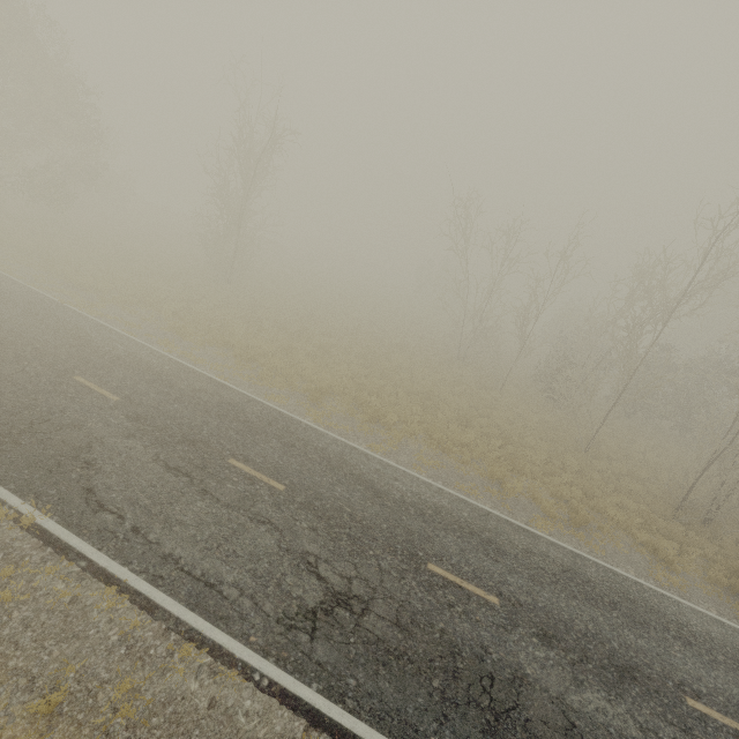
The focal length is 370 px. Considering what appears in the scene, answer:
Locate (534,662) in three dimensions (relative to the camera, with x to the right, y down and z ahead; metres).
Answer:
(3.35, 5.97, 7.53)

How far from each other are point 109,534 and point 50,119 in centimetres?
3128

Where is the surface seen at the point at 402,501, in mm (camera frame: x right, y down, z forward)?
(969, 3891, 10875)

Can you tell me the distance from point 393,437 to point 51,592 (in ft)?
34.6

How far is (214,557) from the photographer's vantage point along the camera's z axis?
7516 millimetres

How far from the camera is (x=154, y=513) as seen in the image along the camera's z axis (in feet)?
26.2

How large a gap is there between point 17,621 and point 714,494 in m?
21.6

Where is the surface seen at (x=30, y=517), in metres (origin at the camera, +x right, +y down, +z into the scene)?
(-6.45, 2.83, 7.04)

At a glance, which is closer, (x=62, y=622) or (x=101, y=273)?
(x=62, y=622)

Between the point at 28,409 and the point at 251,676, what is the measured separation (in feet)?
28.7

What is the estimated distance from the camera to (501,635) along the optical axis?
25.8ft

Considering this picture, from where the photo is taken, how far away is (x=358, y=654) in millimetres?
6688

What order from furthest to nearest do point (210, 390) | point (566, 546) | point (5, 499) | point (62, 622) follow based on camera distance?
point (210, 390)
point (566, 546)
point (5, 499)
point (62, 622)

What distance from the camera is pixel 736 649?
9.66 meters

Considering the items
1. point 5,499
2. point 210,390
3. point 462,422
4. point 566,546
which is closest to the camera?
point 5,499

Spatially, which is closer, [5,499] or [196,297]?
[5,499]

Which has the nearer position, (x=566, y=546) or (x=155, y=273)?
(x=566, y=546)

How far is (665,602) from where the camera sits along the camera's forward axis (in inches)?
415

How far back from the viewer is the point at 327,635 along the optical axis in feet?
22.4

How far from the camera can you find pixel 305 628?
6809mm

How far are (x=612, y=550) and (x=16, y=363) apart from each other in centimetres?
1982

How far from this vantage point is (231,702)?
5672mm

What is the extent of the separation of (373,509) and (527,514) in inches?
237
